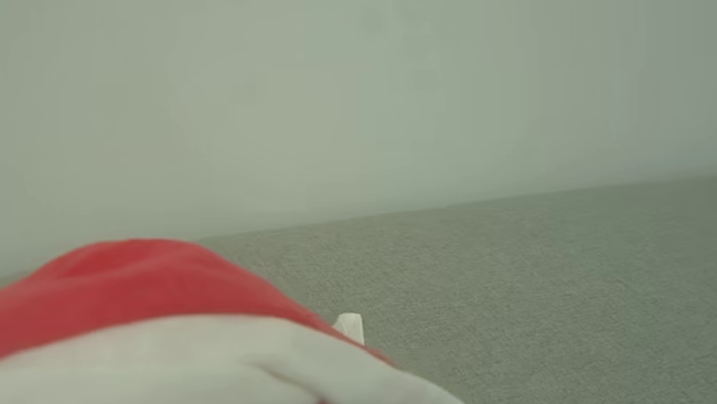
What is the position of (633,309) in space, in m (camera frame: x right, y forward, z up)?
(0.150, 0.332, -0.061)

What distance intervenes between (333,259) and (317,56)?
15.6cm

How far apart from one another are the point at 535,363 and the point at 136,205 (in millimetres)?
291

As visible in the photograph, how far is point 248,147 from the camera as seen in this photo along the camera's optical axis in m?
0.415

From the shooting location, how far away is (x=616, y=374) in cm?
28.6

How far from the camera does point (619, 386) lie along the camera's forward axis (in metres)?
0.280

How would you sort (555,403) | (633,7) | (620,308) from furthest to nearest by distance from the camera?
(633,7) → (620,308) → (555,403)

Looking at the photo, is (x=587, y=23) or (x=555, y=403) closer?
(x=555, y=403)

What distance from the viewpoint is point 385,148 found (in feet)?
1.535

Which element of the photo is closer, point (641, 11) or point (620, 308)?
point (620, 308)

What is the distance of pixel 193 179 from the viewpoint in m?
0.409

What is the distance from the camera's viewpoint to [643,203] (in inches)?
17.16

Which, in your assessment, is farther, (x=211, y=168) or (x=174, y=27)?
(x=211, y=168)

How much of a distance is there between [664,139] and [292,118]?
14.16 inches

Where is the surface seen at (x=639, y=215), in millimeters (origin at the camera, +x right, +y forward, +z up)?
(188, 420, -12)

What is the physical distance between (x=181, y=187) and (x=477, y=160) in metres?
0.254

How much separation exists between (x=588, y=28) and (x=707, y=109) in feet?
0.617

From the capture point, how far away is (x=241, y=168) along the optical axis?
42.1 centimetres

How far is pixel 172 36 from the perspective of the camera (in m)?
0.350

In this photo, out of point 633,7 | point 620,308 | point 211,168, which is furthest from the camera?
point 633,7

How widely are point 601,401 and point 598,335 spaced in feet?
0.150

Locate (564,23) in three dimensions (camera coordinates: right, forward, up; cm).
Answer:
(14.5, 46.2, 12.7)

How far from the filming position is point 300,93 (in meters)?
0.410
